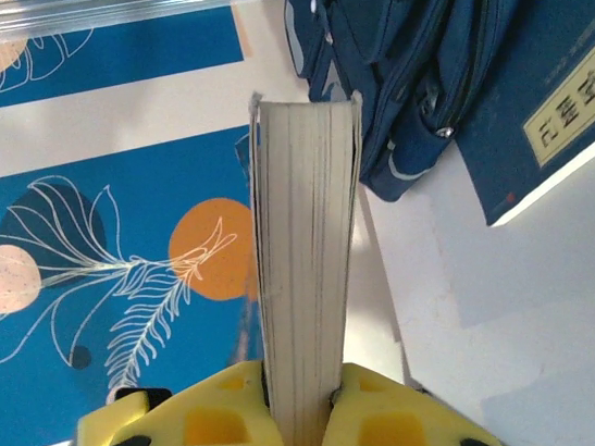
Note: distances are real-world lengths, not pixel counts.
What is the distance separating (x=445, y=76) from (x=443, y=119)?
0.04 meters

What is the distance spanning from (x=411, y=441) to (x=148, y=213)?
25.92 inches

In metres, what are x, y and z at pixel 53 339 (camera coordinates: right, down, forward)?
(-0.367, 0.176, 0.634)

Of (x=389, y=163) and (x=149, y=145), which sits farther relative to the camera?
(x=149, y=145)

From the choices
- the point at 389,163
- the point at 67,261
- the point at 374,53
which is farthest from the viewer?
the point at 67,261

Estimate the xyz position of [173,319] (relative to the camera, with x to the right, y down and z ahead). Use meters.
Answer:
(-0.192, 0.149, 0.658)

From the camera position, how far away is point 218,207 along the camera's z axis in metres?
0.69

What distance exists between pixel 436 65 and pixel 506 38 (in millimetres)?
47

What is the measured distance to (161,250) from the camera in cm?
66.7

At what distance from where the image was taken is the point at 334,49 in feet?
1.44

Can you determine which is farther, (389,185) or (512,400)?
(389,185)

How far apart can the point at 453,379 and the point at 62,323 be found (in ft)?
1.83

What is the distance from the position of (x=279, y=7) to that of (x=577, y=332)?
0.67m

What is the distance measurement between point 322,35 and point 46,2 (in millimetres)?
472

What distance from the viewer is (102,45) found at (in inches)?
27.14

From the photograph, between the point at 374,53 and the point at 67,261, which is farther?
the point at 67,261

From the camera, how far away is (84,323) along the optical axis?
0.64m

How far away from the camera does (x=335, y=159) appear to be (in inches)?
2.57

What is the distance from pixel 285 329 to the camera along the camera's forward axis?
71 millimetres

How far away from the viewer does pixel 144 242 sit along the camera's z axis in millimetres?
666

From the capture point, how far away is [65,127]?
0.67m

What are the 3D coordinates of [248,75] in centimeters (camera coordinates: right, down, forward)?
(-8.1, -24.4, 71.6)

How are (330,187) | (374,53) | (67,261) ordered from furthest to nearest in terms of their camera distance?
(67,261) > (374,53) > (330,187)
